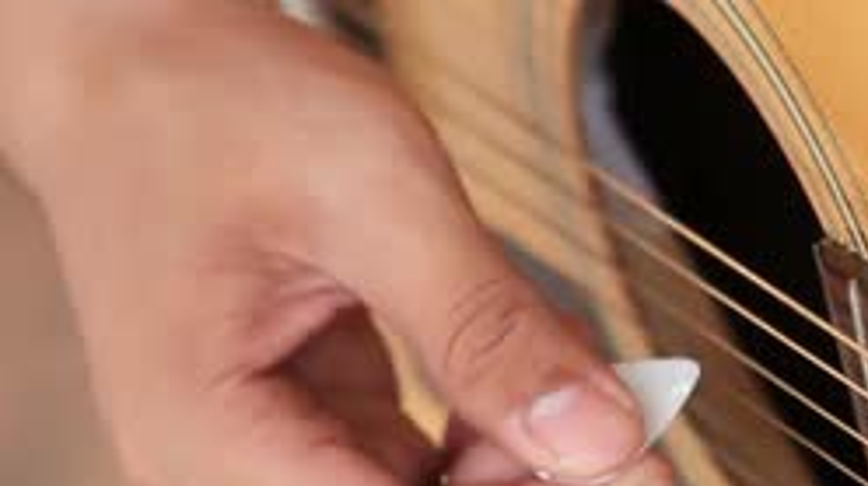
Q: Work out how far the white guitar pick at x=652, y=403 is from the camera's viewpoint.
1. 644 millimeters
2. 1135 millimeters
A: 1.
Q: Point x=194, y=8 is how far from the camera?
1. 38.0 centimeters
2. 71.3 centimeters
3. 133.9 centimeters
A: 2.
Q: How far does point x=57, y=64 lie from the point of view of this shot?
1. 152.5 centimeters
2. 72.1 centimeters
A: 2.
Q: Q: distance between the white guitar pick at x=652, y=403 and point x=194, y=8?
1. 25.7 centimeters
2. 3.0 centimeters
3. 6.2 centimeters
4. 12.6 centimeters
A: 4.
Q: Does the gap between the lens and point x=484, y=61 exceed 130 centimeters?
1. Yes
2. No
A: 2.
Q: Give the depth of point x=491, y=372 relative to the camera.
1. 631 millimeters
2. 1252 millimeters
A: 1.
